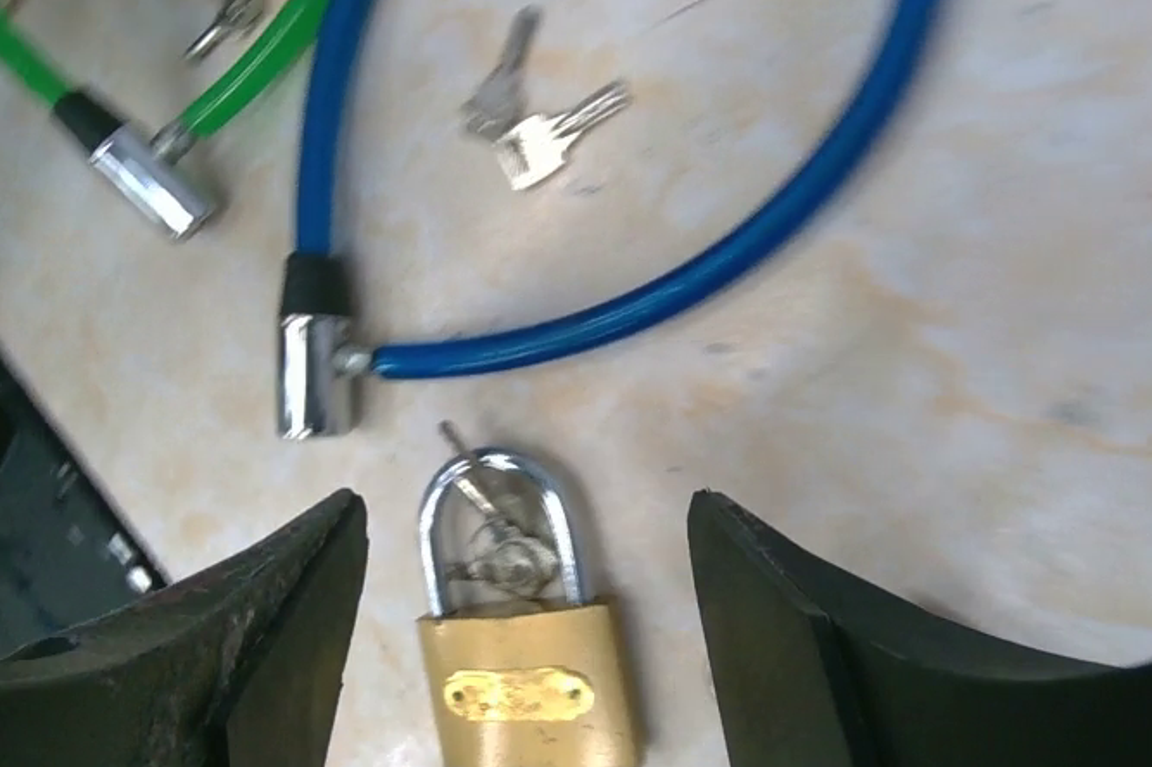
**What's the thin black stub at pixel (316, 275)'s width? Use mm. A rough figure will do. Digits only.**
21

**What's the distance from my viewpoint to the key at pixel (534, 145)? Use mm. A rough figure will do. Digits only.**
225

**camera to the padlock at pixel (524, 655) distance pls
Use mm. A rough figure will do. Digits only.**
220

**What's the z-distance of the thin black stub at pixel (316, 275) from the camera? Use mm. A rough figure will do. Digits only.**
243

